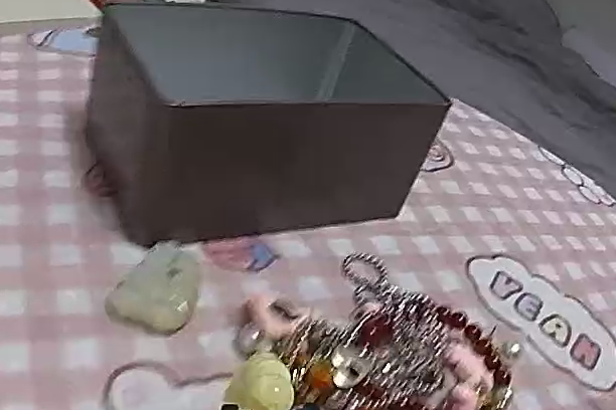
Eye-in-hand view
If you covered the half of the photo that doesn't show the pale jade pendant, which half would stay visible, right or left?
Left
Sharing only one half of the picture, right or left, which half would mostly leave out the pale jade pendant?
Right
